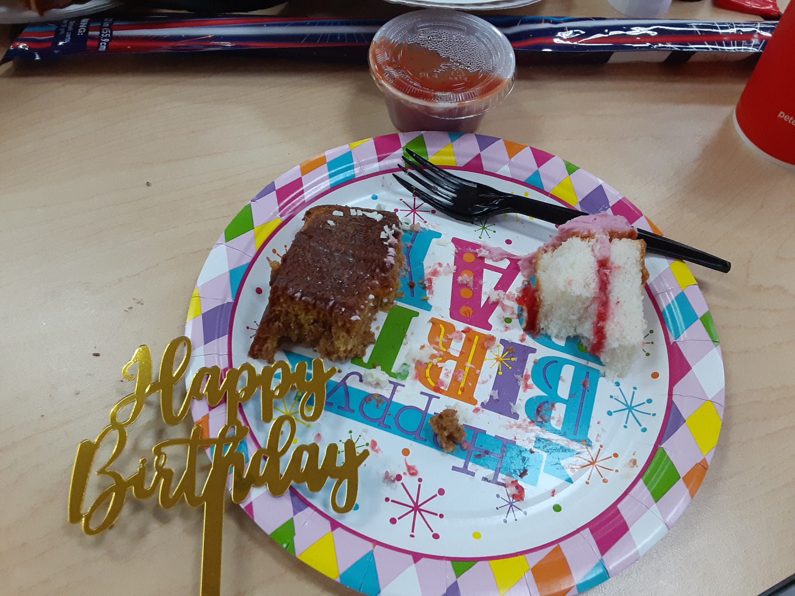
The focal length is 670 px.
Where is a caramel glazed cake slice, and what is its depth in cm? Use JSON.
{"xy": [333, 283], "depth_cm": 28.1}
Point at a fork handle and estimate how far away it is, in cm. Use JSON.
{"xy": [642, 234], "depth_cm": 30.2}
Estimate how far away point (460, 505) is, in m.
0.254
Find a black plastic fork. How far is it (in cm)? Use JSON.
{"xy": [497, 202], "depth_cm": 31.8}
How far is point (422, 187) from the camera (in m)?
0.327
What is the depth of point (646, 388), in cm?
27.8
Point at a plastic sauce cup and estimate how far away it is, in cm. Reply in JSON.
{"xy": [440, 69], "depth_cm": 32.7}
